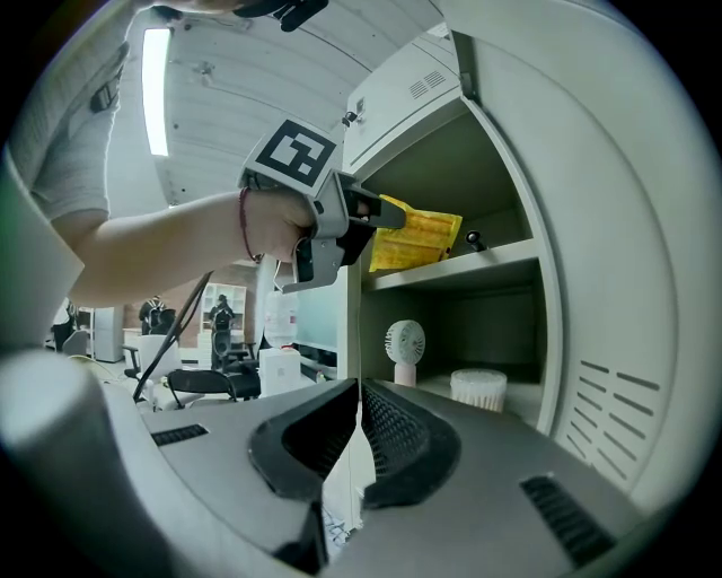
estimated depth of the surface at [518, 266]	16.4 cm
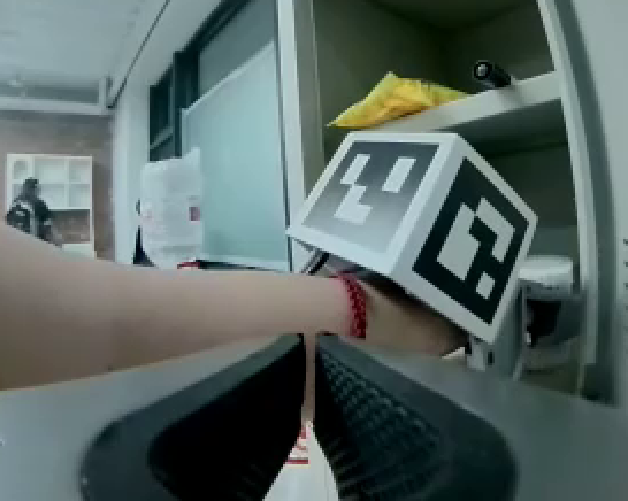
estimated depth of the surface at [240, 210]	217.3 cm
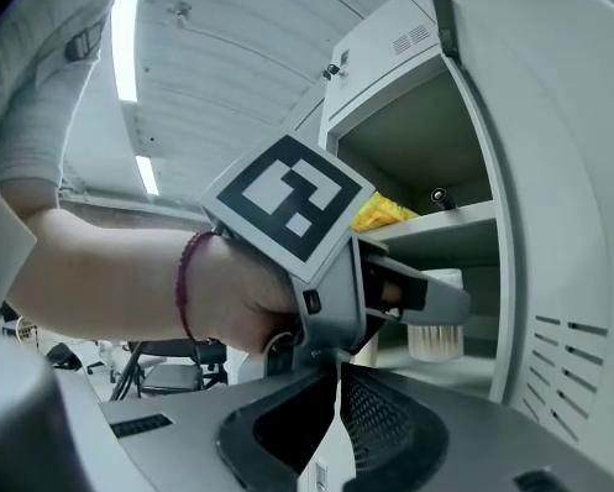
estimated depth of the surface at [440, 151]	35.4 cm
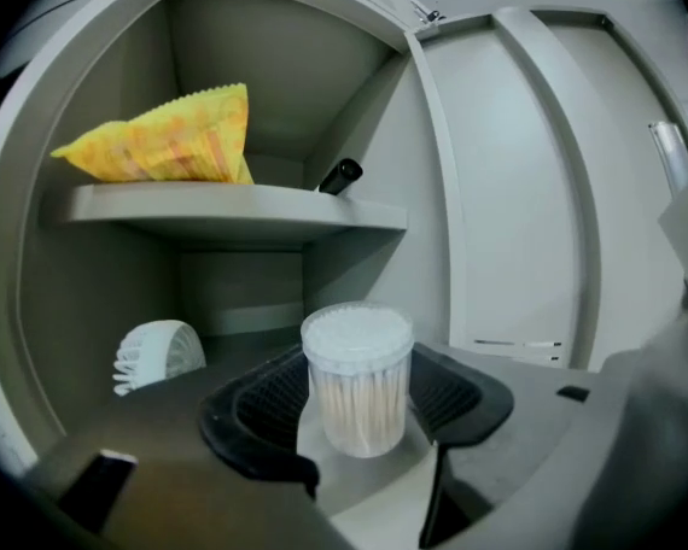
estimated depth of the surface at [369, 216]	14.0 cm
